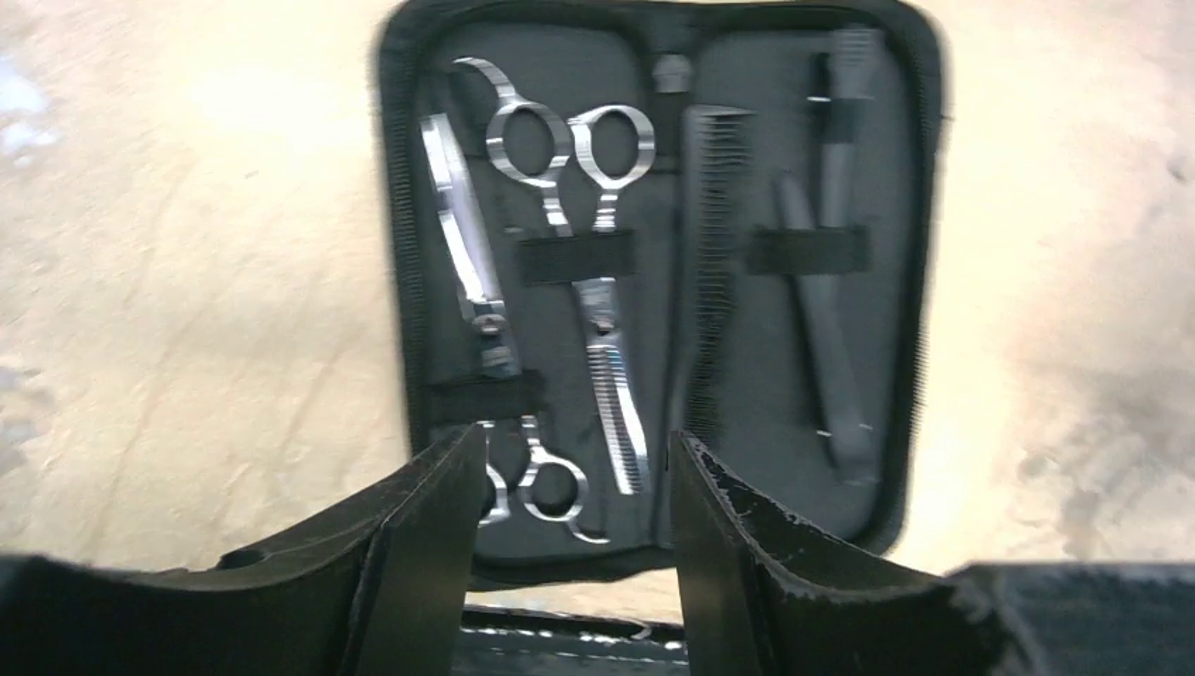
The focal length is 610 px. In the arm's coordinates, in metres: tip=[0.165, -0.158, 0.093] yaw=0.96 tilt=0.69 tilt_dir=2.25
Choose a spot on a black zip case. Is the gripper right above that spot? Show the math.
Black zip case: at (686, 296)
Spot straight below the gripper: (535, 373)
Gap right in the image ≈ 0.057 m
Gap up in the image ≈ 0.027 m
Image right, in the arm's axes = (cos(yaw), sin(yaw)) = (cos(0.96), sin(0.96)) = (0.574, 0.819)
Image up, in the arm's axes = (-sin(yaw), cos(yaw)) = (-0.819, 0.574)
Move = gap right * image right + gap up * image up = 0.057 * (0.574, 0.819) + 0.027 * (-0.819, 0.574) = (0.011, 0.062) m
New position = tip + move = (0.165, -0.158) + (0.011, 0.062) = (0.176, -0.096) m
Distance to move = sqrt(0.011^2 + 0.062^2) = 0.063 m
Lined up (within 0.02 m)? 0.063 >= 0.02, so no
